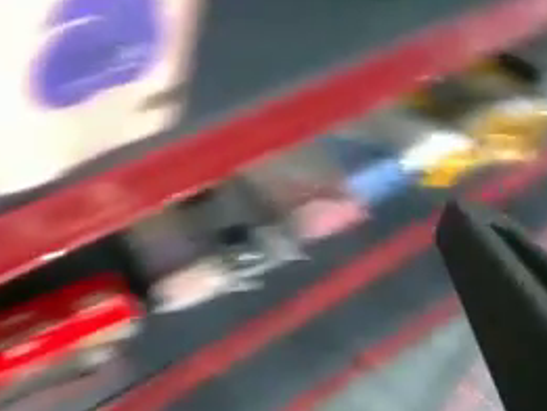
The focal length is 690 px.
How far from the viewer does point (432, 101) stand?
1208 millimetres

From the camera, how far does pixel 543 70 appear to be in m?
1.37

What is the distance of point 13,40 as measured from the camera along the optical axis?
1.029ft

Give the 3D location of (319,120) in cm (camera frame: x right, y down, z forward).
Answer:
(3.2, -6.3, 53.6)

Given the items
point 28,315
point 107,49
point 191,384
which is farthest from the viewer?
point 191,384

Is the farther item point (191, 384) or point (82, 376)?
point (191, 384)

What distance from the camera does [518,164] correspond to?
1.28 m

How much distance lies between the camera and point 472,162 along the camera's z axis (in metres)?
1.19

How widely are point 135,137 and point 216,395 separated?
857 millimetres

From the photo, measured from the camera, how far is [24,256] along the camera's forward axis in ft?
1.28

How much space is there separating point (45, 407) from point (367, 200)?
0.57m

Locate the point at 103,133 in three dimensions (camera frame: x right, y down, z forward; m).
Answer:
(-0.102, -0.043, 0.403)

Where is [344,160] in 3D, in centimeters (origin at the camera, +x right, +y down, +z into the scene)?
(9.9, -6.4, 105.5)

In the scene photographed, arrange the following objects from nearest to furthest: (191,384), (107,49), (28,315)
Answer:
(107,49) < (28,315) < (191,384)

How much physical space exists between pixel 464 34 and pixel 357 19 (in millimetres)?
116

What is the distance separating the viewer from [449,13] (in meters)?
0.61

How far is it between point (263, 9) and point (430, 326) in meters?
1.09

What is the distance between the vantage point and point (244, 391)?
4.022 feet

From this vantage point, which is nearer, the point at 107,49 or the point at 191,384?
the point at 107,49

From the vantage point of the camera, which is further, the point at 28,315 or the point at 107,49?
the point at 28,315

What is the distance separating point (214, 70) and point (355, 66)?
11.5 cm

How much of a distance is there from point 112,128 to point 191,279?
46.2cm

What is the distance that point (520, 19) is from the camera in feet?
2.30
